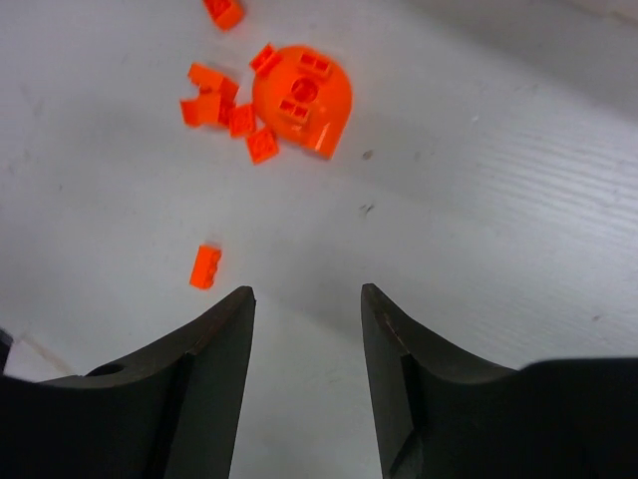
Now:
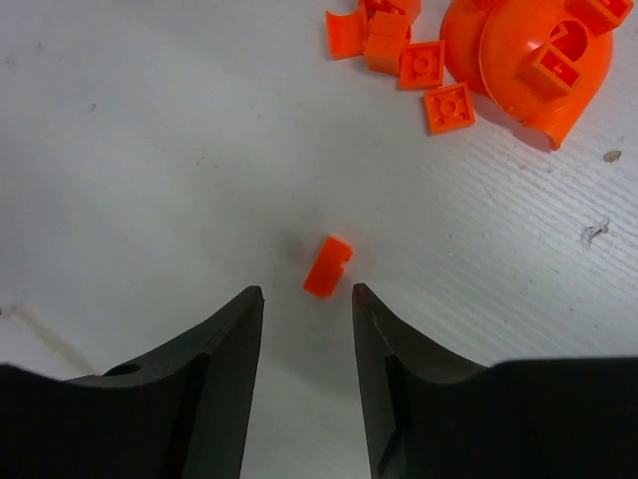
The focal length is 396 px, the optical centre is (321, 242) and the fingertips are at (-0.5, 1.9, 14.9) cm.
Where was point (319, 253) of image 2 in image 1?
[197, 258]
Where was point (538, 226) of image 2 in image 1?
[330, 212]
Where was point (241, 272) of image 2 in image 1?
[156, 282]
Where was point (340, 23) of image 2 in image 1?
[190, 105]
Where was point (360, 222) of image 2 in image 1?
[223, 232]
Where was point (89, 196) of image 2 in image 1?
[60, 246]
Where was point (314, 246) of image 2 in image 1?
[195, 254]
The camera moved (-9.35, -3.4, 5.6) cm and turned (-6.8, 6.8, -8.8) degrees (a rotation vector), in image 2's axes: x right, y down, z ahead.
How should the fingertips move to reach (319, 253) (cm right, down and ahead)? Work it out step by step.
In image 1: (197, 258)
Lens distortion: small
Without the rotation = (197, 258) rotated by (6.8, -6.8, 8.8) degrees = (145, 187)
Shift in x = 145 - 319 = -174 px
Pixels from centre = 145 - 321 = -176 px
Depth = (focal length * move right - pixels from centre * move ahead) / shift = (396 * (-9.35) - (-176) * 5.6) / (-174) = (-3702.6 - (-985.6)) / (-174) = -2717 / (-174) = 15.6 cm
Right of the camera = (x - centre x) * depth / focal length = (319 - 321) * 15.6 / 396 = -0.1 cm
Down from the camera = (y - centre y) * depth / focal length = (253 - 242) * 15.6 / 396 = 0.4 cm
Offset = (right, down, depth) - fingertips = (-0.1, 0.4, 15.6) - (-0.5, 1.9, 14.9) = (0.4, -1.5, 0.7) cm
Between the fingers? no
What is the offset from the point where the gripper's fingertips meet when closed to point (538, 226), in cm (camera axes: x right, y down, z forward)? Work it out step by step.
In image 1: (330, 212)
Lens distortion: small
Without the rotation = (330, 212) rotated by (6.8, -6.8, 8.8) degrees = (291, 162)
Shift in x = 291 - 538 = -247 px
Pixels from centre = 291 - 321 = -30 px
Depth = (focal length * move right - pixels from centre * move ahead) / shift = (396 * (-9.35) - (-30) * 5.6) / (-247) = (-3702.6 - (-168)) / (-247) = -3534.6 / (-247) = 14.3 cm
Right of the camera ~ 8.0 cm
Down from the camera ~ -0.6 cm
Offset = (right, down, depth) - fingertips = (8.0, -0.6, 14.3) - (-0.5, 1.9, 14.9) = (8.5, -2.5, -0.6) cm
Between the fingers? no
